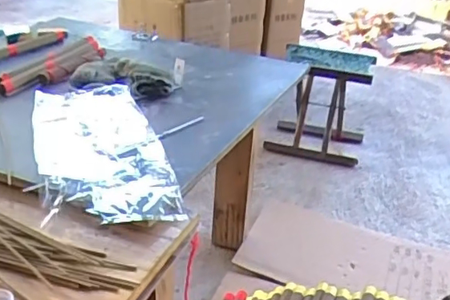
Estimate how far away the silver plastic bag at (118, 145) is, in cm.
79.1
